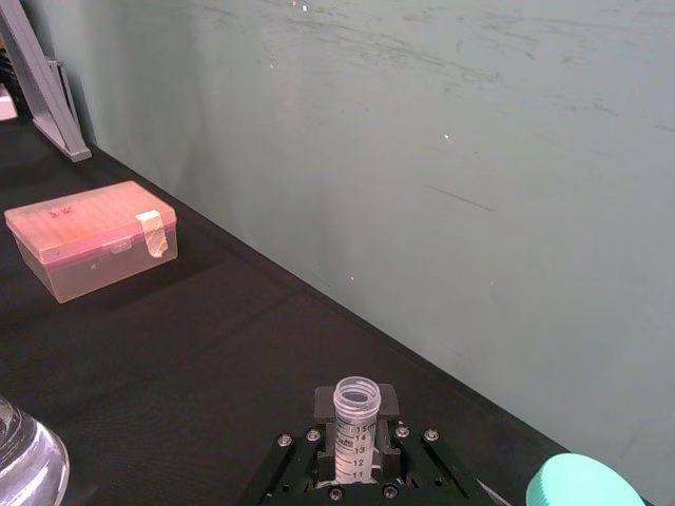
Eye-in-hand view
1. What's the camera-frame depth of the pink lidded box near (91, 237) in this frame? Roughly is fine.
Maybe 34 cm.
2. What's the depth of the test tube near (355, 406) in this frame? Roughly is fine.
Maybe 15 cm.
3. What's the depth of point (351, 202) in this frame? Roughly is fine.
Maybe 80 cm.
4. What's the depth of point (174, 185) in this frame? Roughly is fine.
Maybe 122 cm.
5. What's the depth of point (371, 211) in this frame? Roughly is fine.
Maybe 77 cm.
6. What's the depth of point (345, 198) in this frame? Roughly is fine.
Maybe 80 cm.
